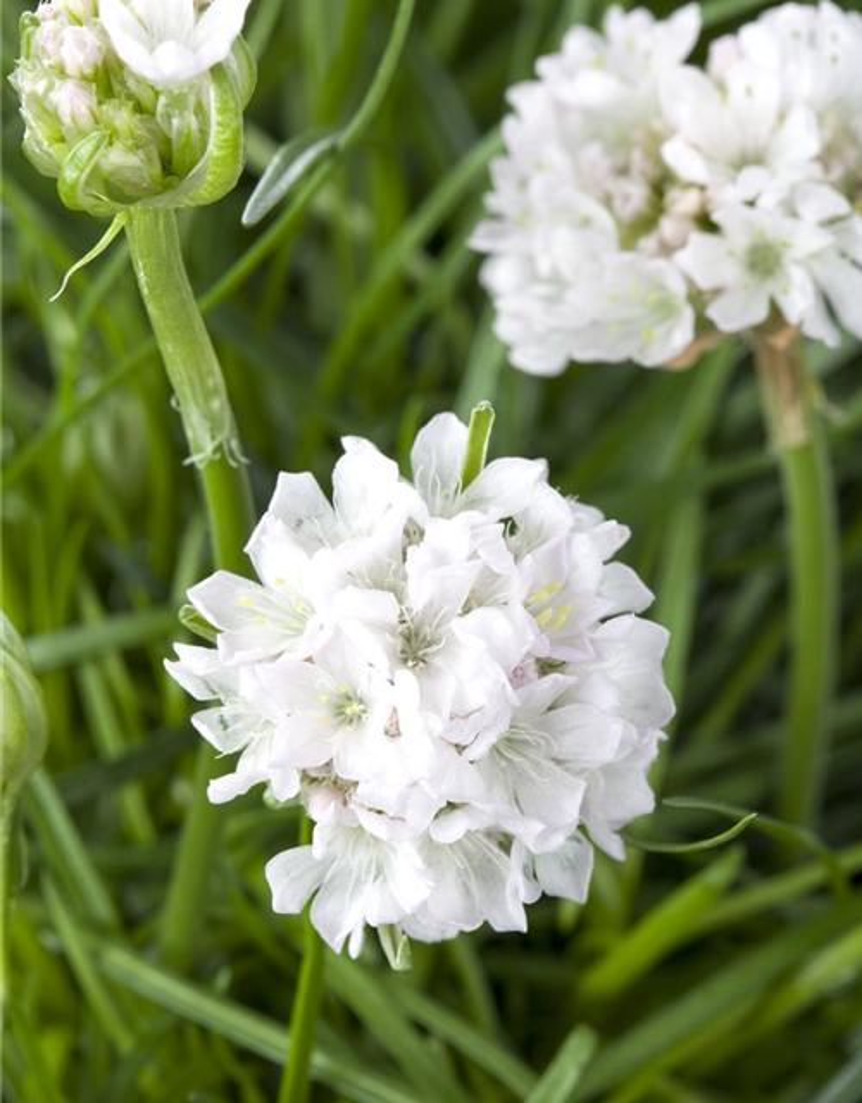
Q1. how wide the white flower head seen at (431, 688) is? Tell me briefly.
A1. About 0.023 m across.

Q2. What's the range from the camera to the white flower head seen at (431, 688)? Tell me briefly.
A2. Roughly 0.102 m from the viewpoint.

